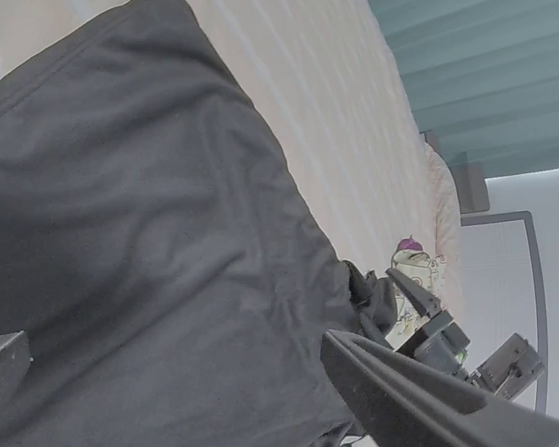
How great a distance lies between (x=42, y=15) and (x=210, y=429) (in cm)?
30.6

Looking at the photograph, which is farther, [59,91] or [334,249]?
[334,249]

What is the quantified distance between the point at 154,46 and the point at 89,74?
0.059m

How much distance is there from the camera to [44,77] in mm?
125

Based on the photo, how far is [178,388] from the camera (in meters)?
0.198

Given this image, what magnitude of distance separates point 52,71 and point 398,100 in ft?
3.466

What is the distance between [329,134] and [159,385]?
1.246 feet

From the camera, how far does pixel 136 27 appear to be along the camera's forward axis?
6.90 inches

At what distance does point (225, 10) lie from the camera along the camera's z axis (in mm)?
275

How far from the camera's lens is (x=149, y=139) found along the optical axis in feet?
0.604

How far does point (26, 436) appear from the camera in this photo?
0.360 feet

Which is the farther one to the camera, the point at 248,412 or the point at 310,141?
the point at 310,141

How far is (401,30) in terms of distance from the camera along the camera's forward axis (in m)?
1.345

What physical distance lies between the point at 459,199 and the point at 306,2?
1508 mm

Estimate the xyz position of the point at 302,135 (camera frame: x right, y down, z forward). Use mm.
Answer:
(30, -102, 379)

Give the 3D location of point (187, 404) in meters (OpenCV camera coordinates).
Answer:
(-0.056, 0.127, 0.204)

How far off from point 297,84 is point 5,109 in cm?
33.6

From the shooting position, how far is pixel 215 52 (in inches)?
9.38

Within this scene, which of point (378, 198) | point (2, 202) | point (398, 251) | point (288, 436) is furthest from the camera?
point (398, 251)

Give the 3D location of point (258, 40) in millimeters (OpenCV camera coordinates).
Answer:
(-14, -197, 319)

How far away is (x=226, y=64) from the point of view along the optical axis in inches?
10.50

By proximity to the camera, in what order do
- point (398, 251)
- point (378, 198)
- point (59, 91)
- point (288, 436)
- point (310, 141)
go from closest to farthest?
point (59, 91) < point (288, 436) < point (310, 141) < point (378, 198) < point (398, 251)

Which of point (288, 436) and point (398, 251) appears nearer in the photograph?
point (288, 436)
